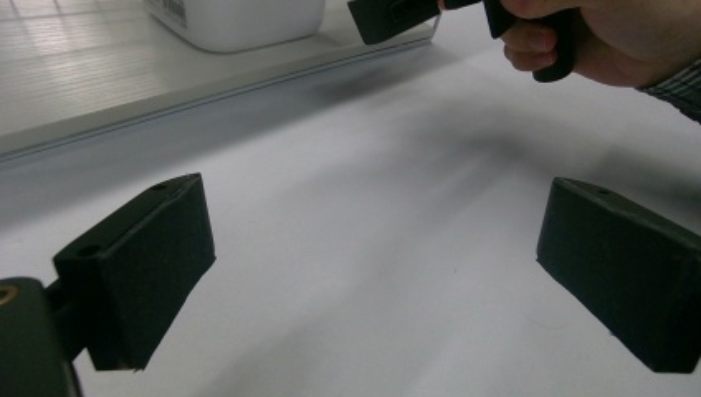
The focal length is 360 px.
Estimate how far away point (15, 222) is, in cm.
15.1
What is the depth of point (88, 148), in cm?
18.7
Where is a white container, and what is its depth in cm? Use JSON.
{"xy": [225, 25], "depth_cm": 23.1}
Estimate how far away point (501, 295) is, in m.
0.173
